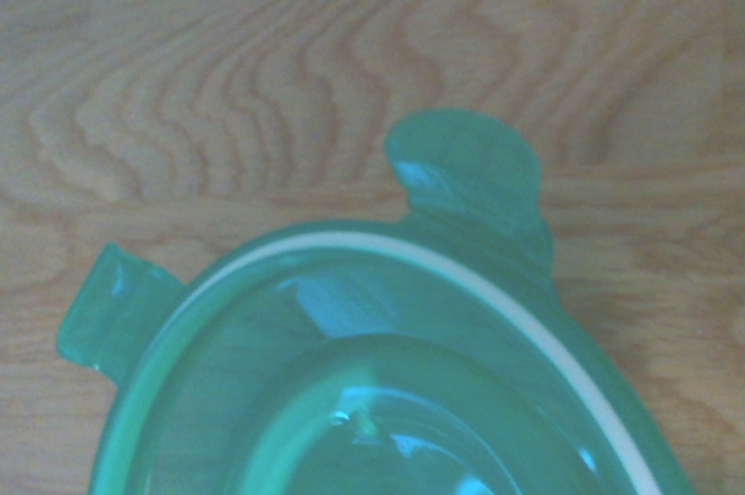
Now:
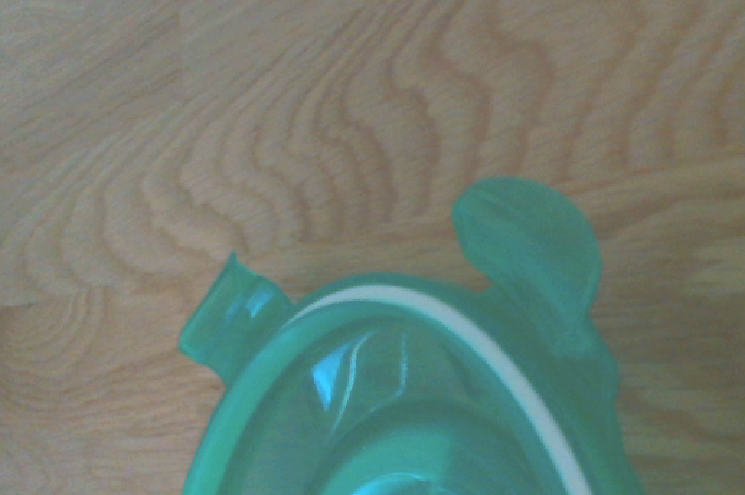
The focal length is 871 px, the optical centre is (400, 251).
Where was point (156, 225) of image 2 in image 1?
[43, 156]
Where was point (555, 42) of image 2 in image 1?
[447, 63]
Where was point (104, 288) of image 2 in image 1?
out of view
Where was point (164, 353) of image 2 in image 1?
[38, 278]
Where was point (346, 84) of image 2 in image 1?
[259, 61]
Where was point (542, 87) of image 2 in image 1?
[432, 96]
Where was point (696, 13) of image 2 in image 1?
[557, 63]
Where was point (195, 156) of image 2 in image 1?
[95, 98]
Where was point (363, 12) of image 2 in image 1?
[283, 1]
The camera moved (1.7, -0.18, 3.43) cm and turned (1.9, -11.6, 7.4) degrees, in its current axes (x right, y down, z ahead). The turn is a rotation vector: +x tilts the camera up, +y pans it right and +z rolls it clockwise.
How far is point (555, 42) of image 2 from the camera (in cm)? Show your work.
Match in image 1: (447, 63)
Lens distortion: small
Corrected for the turn = (447, 63) rotated by (-1.9, 11.6, -7.4) degrees = (603, 72)
Shift in x = 603 - 555 = 48 px
Pixels from centre = 603 - 400 = 203 px
Depth = (focal length · move right - pixels from centre · move ahead) / shift = (871 · 1.7 - 203 · 3.43) / 48 = (1480.7 - 696.29) / 48 = 784.41 / 48 = 16.3 cm
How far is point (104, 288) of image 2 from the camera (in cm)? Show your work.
Match in image 1: out of view, so can't triangulate
Depth by eye ≈ 29.9 cm
